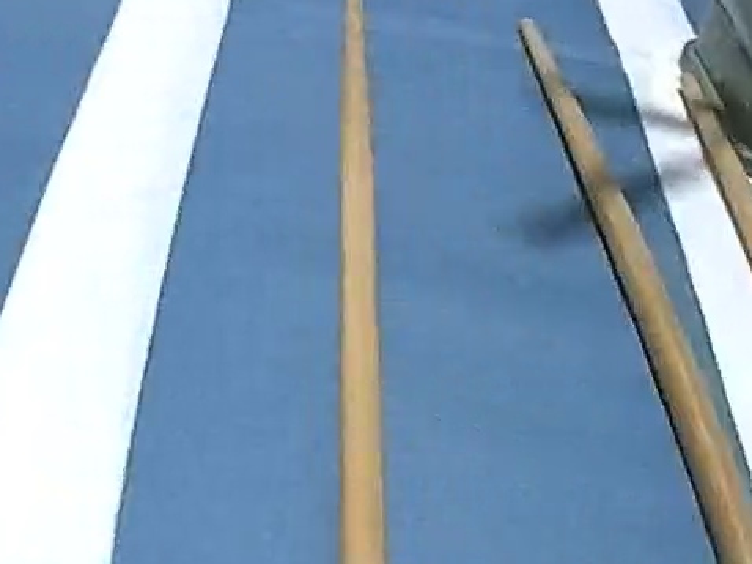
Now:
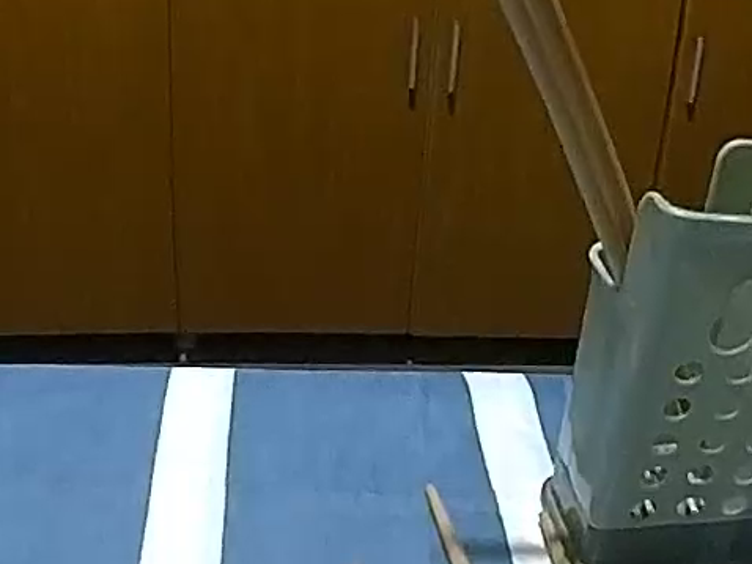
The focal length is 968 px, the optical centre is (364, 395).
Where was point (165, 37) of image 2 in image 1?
out of view
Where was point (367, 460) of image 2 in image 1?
out of view
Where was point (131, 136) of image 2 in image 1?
out of view
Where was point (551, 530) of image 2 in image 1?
[699, 97]
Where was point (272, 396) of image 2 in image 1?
out of view
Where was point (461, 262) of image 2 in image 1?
out of view
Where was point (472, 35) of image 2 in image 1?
out of view
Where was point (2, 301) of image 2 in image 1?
out of view
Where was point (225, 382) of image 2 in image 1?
out of view
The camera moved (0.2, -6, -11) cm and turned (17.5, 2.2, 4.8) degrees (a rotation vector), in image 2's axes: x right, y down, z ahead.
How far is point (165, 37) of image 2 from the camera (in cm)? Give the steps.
In image 1: out of view, so can't triangulate
Estimated depth ≈ 132.0 cm
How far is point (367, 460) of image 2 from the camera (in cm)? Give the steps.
In image 1: out of view, so can't triangulate
Estimated depth ≈ 39.1 cm
